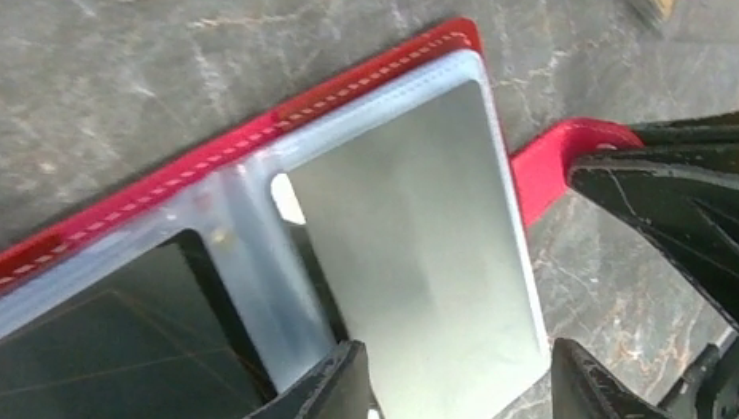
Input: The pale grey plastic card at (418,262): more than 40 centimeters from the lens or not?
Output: No
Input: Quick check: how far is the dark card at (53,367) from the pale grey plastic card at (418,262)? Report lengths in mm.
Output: About 75 millimeters.
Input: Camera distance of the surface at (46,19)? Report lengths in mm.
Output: 113 millimeters, roughly.
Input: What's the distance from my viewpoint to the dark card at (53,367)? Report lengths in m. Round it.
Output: I'd estimate 0.12 meters.
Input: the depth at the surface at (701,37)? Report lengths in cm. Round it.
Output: 22 centimeters or so.
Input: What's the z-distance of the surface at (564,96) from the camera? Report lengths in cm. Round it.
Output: That's 20 centimeters.
